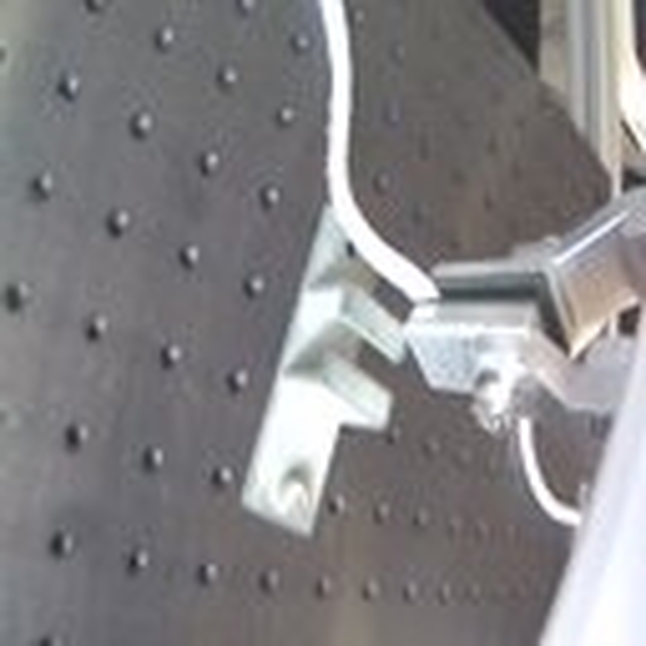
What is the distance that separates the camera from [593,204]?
343 millimetres

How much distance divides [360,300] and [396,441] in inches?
2.53

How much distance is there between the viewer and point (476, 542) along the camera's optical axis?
0.826 feet

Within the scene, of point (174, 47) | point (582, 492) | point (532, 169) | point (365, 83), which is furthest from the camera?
point (582, 492)

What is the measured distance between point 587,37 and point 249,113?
1.303 feet

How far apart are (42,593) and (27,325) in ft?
0.189

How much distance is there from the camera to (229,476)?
0.172 m

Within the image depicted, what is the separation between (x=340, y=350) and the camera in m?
0.195

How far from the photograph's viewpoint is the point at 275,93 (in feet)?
0.609

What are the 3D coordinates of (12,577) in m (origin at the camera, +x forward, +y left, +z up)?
(0.130, 0.086, -0.053)

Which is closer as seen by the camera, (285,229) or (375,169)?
(285,229)

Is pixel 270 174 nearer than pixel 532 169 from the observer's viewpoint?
Yes

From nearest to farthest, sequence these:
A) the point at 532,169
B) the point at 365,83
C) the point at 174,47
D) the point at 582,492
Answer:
the point at 174,47 < the point at 365,83 < the point at 532,169 < the point at 582,492

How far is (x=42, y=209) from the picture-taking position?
0.453ft

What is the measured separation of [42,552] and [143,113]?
0.103 m

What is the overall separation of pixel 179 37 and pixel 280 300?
2.97 inches

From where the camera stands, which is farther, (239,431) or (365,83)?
(365,83)

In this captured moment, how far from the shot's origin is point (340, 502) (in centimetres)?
20.0

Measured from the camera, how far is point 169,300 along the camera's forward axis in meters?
0.161

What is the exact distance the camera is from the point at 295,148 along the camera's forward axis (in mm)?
191

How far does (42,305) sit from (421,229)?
155 mm

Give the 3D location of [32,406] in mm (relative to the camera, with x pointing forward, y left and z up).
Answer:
(136, 80, -17)

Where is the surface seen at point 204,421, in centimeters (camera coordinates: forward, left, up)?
(16.7, 3.7, -2.2)
